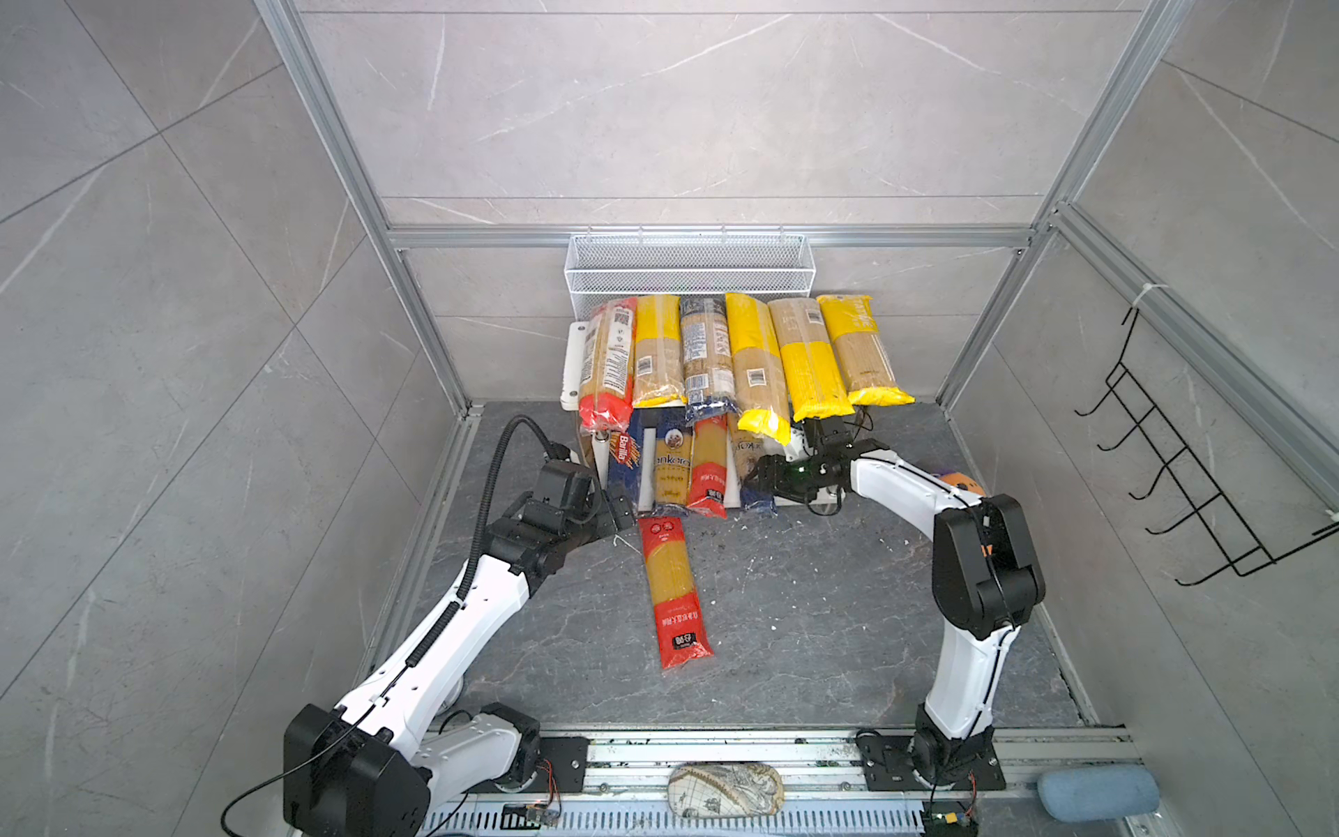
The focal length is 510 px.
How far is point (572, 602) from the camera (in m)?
0.92
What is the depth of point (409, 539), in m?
1.05
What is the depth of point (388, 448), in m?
0.97
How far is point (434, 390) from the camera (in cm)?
118.2
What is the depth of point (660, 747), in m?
0.78
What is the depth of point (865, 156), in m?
0.84
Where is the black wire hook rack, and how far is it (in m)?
(1242, 553), 0.594 m
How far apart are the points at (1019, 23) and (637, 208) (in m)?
0.61
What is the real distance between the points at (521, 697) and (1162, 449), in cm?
102.3
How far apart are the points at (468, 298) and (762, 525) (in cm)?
76.1
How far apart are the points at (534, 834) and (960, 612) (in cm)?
63.8
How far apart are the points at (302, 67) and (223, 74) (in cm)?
13.9
